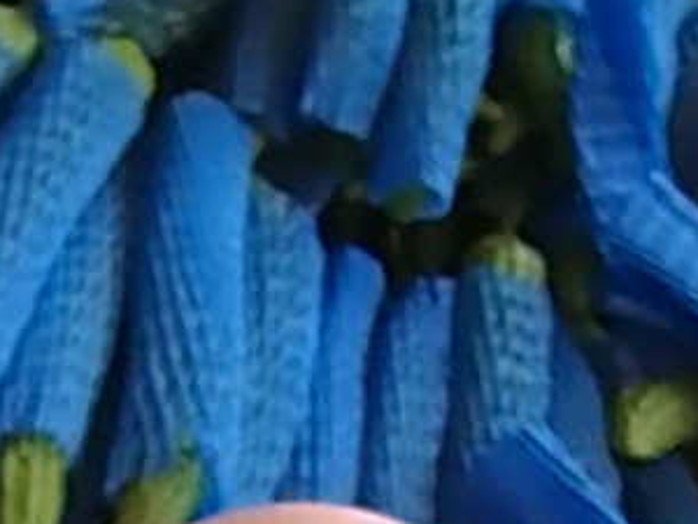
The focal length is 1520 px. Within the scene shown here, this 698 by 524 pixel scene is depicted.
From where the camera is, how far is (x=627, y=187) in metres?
0.847

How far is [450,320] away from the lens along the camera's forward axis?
0.788m

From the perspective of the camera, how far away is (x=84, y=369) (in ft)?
2.125

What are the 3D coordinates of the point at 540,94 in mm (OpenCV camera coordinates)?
(108, -95, 866)

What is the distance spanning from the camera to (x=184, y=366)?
25.14 inches

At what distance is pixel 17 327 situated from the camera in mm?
634

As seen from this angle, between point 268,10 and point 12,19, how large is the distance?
0.143 meters

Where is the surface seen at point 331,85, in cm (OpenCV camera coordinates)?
(-0.9, -8.9, 76.4)

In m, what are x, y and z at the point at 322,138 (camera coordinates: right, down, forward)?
(-0.014, -0.064, 0.782)

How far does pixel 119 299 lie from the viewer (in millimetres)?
675

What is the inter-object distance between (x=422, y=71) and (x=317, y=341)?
14.7 centimetres

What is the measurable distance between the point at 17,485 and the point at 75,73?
0.204m

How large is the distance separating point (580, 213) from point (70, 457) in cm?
37.1

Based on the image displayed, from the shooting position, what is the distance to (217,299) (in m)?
0.694

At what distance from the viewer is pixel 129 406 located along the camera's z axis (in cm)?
62.0

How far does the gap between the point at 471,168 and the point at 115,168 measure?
9.37 inches

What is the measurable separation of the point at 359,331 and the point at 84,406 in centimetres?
17.9

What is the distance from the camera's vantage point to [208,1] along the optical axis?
31.69 inches
